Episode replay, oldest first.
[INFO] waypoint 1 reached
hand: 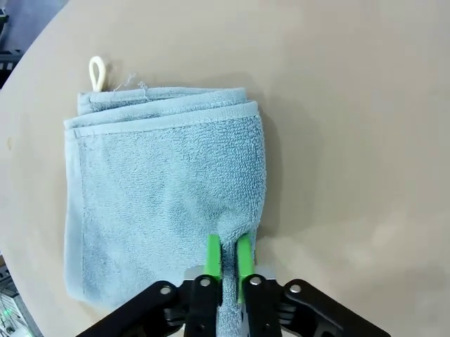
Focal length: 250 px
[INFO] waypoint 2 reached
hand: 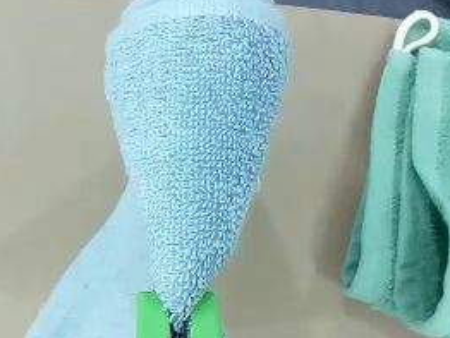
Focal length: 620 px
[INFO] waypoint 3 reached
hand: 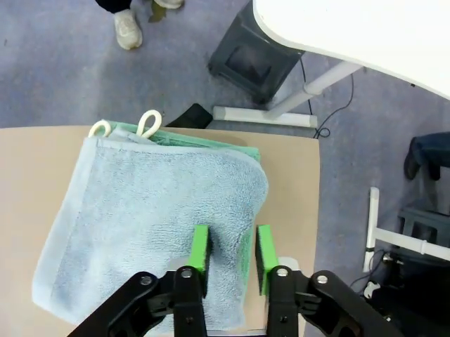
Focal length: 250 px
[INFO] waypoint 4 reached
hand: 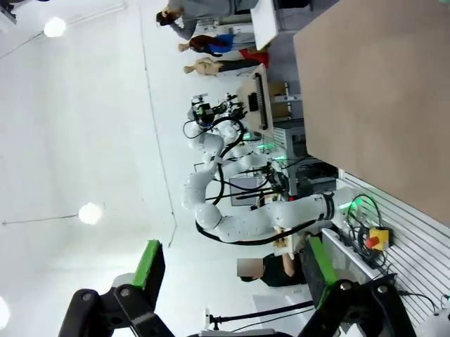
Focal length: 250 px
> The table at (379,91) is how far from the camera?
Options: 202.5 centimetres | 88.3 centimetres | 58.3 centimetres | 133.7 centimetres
58.3 centimetres
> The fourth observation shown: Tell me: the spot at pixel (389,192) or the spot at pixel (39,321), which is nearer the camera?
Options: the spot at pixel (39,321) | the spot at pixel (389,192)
the spot at pixel (389,192)
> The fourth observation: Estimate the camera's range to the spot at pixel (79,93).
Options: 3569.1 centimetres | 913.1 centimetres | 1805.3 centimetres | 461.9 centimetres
461.9 centimetres
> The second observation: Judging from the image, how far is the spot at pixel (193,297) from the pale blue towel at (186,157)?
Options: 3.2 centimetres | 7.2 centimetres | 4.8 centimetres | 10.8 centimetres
3.2 centimetres
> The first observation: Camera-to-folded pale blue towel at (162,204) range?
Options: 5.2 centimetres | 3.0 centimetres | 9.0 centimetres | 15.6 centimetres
15.6 centimetres
